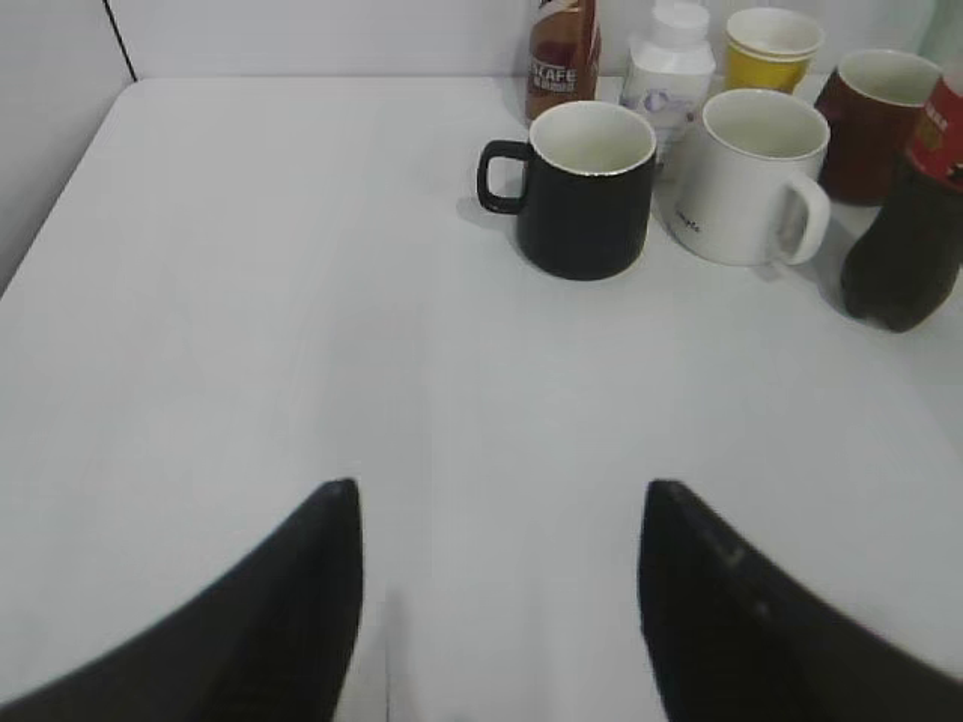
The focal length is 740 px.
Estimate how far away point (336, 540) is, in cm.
10.2
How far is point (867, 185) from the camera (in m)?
0.534
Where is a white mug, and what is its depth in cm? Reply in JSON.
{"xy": [750, 202], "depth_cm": 47.2}
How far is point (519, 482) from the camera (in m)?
0.390
